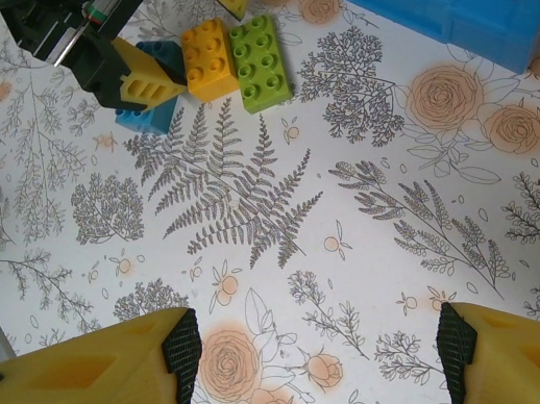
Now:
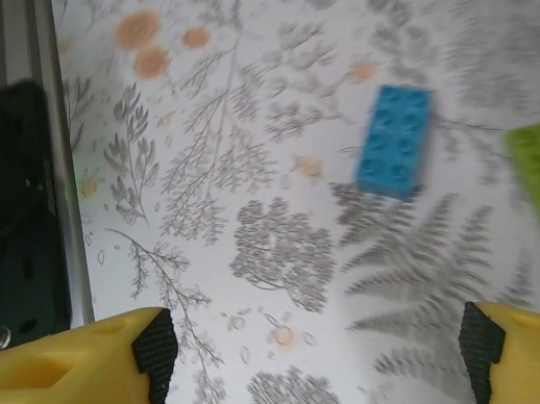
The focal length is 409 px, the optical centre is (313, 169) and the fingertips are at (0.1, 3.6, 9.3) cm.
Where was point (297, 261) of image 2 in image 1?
[118, 210]
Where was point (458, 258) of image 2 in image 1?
[219, 146]
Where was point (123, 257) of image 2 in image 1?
[6, 276]
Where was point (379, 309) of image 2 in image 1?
[179, 211]
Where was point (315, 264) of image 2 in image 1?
[130, 206]
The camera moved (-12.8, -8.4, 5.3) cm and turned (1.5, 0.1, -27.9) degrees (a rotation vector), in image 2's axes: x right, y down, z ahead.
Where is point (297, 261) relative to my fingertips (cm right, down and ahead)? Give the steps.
Same point in image 1: (118, 210)
Lens distortion: small
Without the rotation = (118, 210) rotated by (-1.5, -0.1, 27.9) degrees = (118, 124)
Parallax in x = 118 − 297 = -179 px
Pixels from centre = 118 − 313 = -195 px
Depth = (focal length × move right − pixels from centre × move ahead) ÷ parallax = (409 × (-12.8) − (-195) × 5.3) ÷ (-179) = (-5235.2 − (-1033.5)) ÷ (-179) = -4201.7 ÷ (-179) = 23.5 cm
Right of the camera = (x − centre x) × depth ÷ focal length = (297 − 313) × 23.5 ÷ 409 = -0.9 cm
Down from the camera = (y − centre y) × depth ÷ focal length = (261 − 169) × 23.5 ÷ 409 = 5.3 cm
From the fingertips = (right, down, depth) − fingertips = (-0.9, 5.3, 23.5) − (0.1, 3.6, 9.3) = (-1.0, 1.7, 14.2) cm
Between the fingers? no
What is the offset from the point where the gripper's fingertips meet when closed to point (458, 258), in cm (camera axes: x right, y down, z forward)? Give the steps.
Same point in image 1: (219, 146)
Lens distortion: small
Without the rotation = (219, 146) rotated by (-1.5, -0.1, 27.9) degrees = (238, 115)
Parallax in x = 238 − 458 = -220 px
Pixels from centre = 238 − 313 = -75 px
Depth = (focal length × move right − pixels from centre × move ahead) ÷ parallax = (409 × (-12.8) − (-75) × 5.3) ÷ (-220) = (-5235.2 − (-397.5)) ÷ (-220) = -4837.7 ÷ (-220) = 22.0 cm
Right of the camera = (x − centre x) × depth ÷ focal length = (458 − 313) × 22.0 ÷ 409 = 7.8 cm
Down from the camera = (y − centre y) × depth ÷ focal length = (258 − 169) × 22.0 ÷ 409 = 4.8 cm
From the fingertips = (right, down, depth) − fingertips = (7.8, 4.8, 22.0) − (0.1, 3.6, 9.3) = (7.7, 1.2, 12.7) cm
Between the fingers? no
